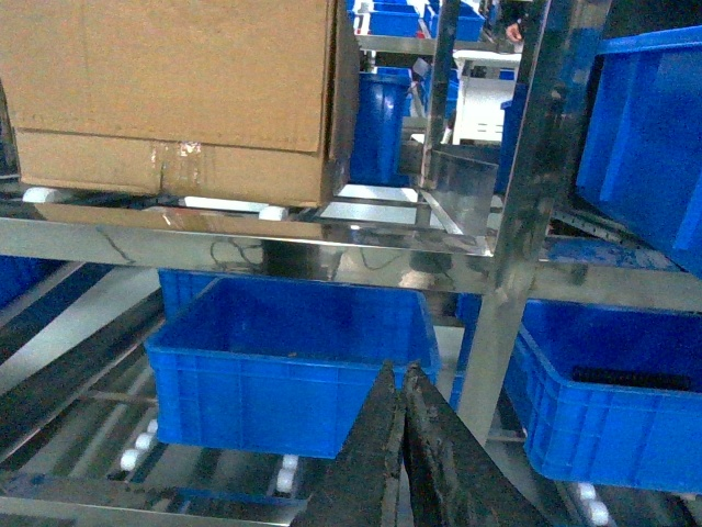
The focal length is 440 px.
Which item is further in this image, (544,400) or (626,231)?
(544,400)

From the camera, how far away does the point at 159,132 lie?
0.408 meters

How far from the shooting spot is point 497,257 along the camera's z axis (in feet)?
1.147

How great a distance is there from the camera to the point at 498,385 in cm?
41.1

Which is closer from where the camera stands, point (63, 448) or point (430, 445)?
point (430, 445)

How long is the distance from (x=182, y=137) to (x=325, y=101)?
5.42 inches

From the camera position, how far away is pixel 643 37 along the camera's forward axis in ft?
1.287

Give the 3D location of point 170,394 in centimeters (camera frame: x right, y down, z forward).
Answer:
(-27.1, 17.2, 63.3)

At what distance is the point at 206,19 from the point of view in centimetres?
37.8

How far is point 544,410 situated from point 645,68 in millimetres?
454

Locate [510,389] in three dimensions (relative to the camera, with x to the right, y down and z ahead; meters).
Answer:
(0.271, 0.203, 0.781)

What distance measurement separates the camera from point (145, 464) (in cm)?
68.1

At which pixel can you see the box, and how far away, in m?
(181, 93), 0.397 m

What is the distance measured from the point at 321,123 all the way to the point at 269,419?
1.406ft

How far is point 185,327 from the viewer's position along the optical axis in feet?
2.440

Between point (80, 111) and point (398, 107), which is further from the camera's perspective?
point (398, 107)

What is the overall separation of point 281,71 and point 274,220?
5.16 inches

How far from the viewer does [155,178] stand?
424 millimetres
